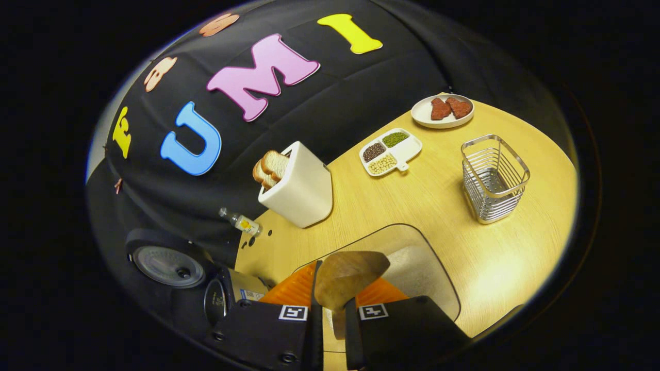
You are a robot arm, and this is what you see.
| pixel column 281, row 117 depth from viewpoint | 0.548 metres. |
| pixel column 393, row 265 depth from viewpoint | 0.227 metres. |
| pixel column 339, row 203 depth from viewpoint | 0.435 metres. |
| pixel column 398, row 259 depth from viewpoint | 0.230 metres. |
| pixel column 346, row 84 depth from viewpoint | 0.506 metres. |
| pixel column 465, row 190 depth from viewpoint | 0.218 metres. |
